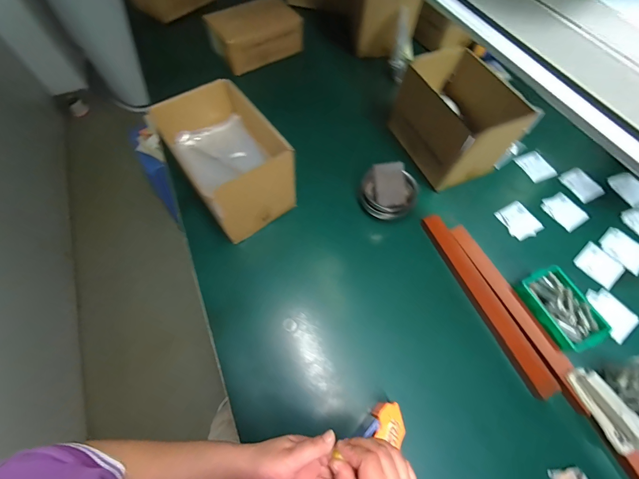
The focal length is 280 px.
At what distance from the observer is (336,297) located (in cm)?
82.6

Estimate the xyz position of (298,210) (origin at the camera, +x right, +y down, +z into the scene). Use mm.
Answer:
(-56, -77, 752)

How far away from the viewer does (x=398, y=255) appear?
77.6cm

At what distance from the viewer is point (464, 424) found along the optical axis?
59.7cm

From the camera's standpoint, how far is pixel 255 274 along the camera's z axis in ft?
2.452

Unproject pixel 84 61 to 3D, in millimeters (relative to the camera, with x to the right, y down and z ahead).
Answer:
(-1382, -1047, 1656)

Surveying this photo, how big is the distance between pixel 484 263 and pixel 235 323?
0.617 m

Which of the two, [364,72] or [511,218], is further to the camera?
[364,72]

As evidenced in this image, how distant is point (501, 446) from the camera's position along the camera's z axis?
20.86 inches

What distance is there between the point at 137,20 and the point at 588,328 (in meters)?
1.506

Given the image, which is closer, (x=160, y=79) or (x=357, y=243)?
(x=357, y=243)

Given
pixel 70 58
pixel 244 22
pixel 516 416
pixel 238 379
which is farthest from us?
pixel 70 58

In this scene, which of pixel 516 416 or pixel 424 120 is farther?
pixel 424 120

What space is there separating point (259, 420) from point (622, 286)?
0.821 m

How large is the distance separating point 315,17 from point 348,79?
0.694ft

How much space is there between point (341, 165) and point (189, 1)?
0.805m

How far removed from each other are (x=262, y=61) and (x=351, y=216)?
1.979ft

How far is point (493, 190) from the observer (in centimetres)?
72.9

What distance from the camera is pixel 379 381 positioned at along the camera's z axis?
0.753m

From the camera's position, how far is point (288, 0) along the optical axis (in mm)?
1060

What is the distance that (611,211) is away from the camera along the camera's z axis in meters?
0.712

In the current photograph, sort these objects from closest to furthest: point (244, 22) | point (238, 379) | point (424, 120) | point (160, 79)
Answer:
1. point (424, 120)
2. point (238, 379)
3. point (244, 22)
4. point (160, 79)

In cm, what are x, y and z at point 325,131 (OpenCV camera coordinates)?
(2.1, -41.9, 108.6)
